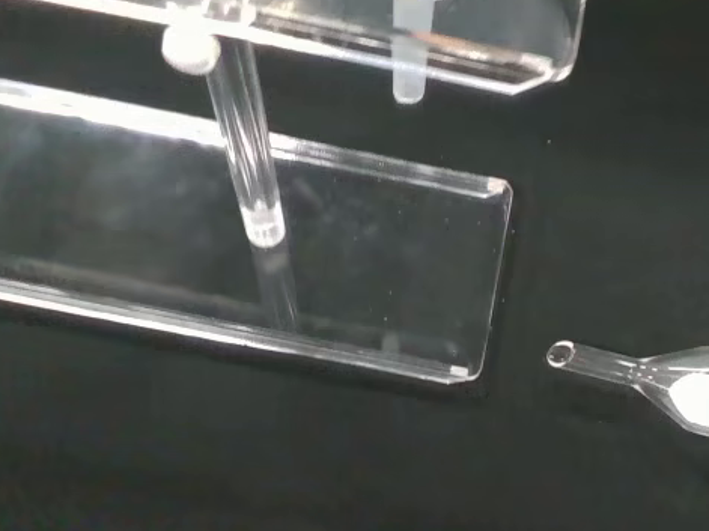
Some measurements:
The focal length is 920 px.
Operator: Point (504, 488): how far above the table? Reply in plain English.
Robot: Relative to the table, the height of point (504, 488) is 0.0 cm.
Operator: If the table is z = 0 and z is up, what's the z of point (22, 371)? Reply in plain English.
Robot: Relative to the table, the height of point (22, 371) is 0.0 cm.
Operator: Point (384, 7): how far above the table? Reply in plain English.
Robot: Point (384, 7) is 18.3 cm above the table.
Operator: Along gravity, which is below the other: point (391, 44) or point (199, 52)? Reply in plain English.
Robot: The one that's lower is point (199, 52).
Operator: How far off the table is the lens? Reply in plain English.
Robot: The lens's height over the table is 35.3 cm.
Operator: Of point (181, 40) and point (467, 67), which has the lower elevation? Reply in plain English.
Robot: The one that's lower is point (181, 40).
